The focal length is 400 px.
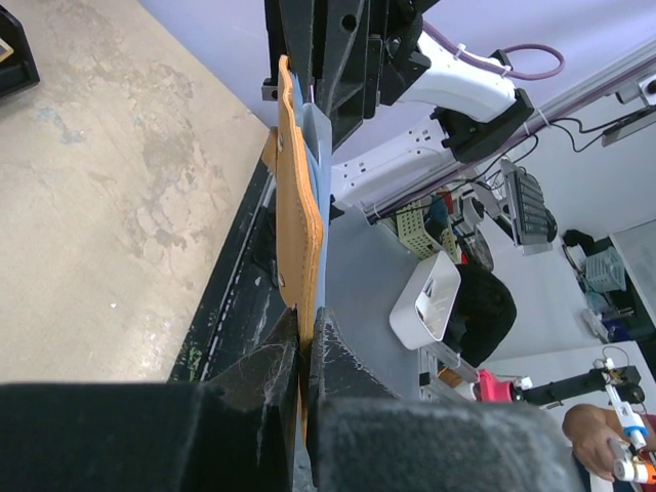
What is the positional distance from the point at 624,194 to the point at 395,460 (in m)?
3.21

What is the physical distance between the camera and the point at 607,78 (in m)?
0.73

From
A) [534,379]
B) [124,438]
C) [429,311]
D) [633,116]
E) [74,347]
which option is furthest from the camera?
[534,379]

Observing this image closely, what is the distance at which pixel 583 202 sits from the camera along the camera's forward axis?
105.00 inches

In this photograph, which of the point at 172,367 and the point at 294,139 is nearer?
the point at 294,139

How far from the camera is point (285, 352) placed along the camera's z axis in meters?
0.10

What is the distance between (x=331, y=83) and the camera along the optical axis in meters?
0.20

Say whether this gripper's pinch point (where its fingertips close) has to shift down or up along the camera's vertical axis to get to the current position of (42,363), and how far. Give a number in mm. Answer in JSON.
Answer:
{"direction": "down", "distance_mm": 87}

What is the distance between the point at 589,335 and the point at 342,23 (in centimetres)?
276.4

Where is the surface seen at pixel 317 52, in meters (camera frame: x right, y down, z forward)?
(-0.008, -0.104, 0.210)

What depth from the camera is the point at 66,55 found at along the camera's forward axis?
0.55m

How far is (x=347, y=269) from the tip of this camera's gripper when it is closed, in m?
0.72

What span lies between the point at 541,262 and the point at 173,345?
294.3 cm

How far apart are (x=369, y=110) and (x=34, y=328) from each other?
0.39 metres

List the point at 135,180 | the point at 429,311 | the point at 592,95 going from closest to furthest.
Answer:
the point at 135,180, the point at 592,95, the point at 429,311

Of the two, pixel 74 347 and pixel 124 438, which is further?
pixel 74 347

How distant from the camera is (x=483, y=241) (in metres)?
2.25

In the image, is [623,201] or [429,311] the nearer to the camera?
[429,311]

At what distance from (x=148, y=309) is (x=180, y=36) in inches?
22.68

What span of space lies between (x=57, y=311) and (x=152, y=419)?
47.8 centimetres

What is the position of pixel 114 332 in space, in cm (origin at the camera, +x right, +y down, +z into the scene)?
(-25.0, 9.5, 45.2)

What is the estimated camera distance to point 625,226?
2805 millimetres

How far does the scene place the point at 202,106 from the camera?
0.73 m

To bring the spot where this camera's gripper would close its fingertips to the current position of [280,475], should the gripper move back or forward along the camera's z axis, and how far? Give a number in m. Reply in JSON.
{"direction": "back", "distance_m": 0.087}

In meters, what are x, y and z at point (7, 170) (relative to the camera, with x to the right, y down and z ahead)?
(-0.359, -0.087, 0.435)

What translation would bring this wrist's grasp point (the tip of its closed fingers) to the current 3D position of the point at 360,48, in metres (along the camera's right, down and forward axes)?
(0.024, -0.142, 0.084)

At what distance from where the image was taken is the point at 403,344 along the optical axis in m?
0.91
